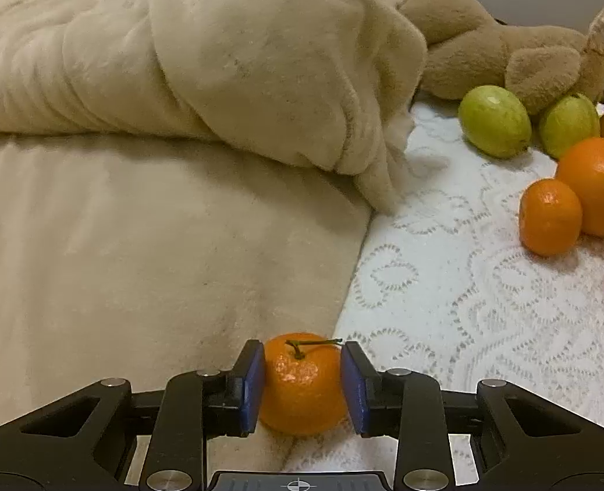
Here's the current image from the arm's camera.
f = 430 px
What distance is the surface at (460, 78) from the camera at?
36.8 cm.
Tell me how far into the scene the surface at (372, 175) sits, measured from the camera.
26.8 cm.
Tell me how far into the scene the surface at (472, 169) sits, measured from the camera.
32.3 cm.
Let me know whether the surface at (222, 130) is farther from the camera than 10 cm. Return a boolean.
True
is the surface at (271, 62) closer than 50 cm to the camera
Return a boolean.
True
